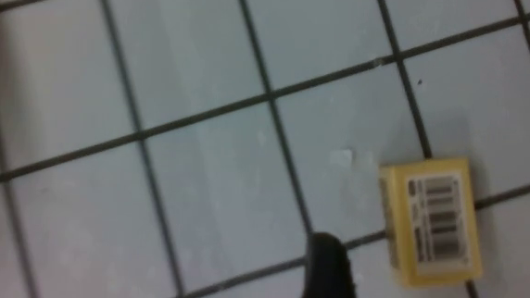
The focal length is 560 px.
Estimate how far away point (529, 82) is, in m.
0.177
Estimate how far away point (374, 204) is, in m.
0.172
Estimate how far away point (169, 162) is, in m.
0.170
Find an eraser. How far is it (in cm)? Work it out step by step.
Position in the image: (430, 218)
Endpoints: (422, 161), (438, 284)
Size in pixels = sqrt((438 - 422)^2 + (284 - 161)^2) = 124 px
True size ≈ 3.6 cm
Distance from the camera = focal length * true size / size in pixels = 560 * 3.6 / 124 = 16.3 cm
